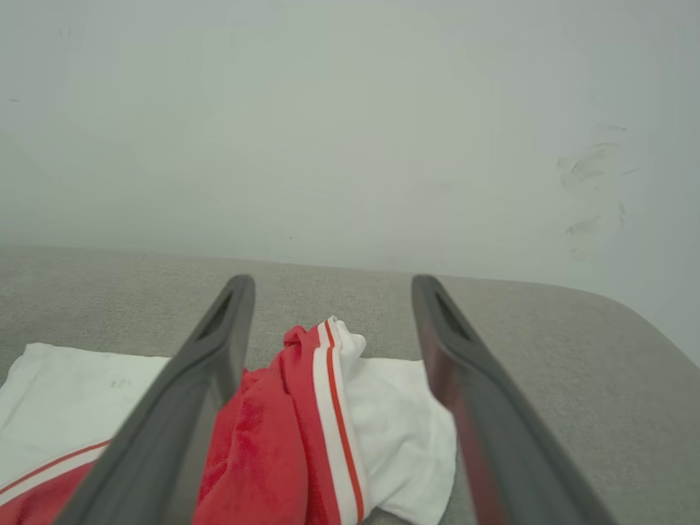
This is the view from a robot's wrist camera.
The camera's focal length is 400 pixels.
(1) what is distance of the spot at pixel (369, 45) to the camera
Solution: About 51.3 cm from the camera.
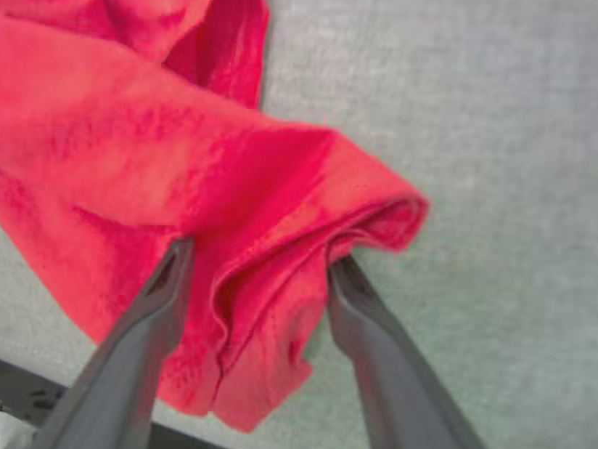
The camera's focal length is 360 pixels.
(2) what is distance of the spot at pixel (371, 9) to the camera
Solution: About 12.2 cm from the camera.
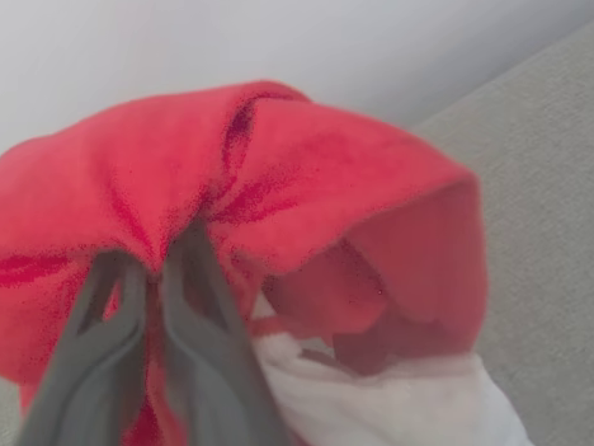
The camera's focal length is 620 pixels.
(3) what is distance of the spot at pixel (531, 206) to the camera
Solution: About 37.9 cm from the camera.
